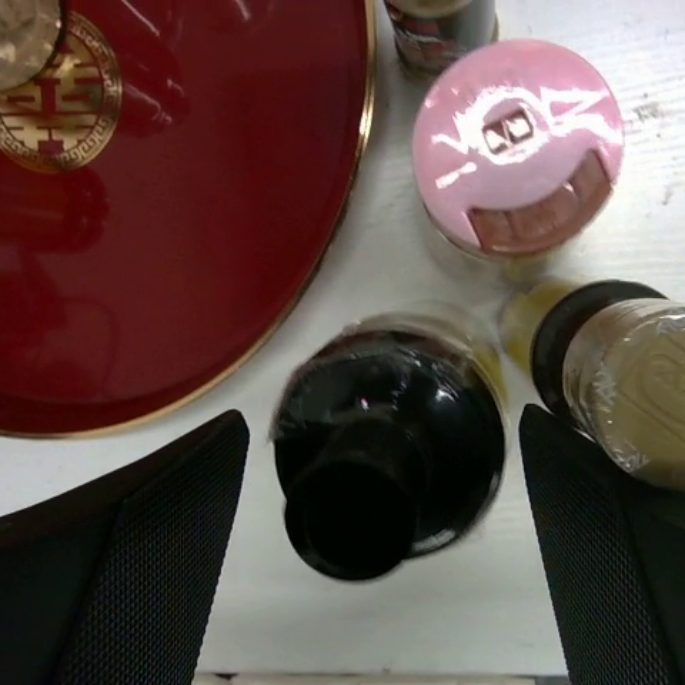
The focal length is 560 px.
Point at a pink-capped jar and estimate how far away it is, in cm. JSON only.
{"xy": [517, 144], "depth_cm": 12.3}
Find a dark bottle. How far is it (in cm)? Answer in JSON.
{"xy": [384, 457], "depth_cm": 9.7}
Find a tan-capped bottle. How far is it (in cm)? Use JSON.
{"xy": [677, 393], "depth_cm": 8.6}
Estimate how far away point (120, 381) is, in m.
0.258
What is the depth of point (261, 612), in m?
0.267
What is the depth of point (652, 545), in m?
0.070
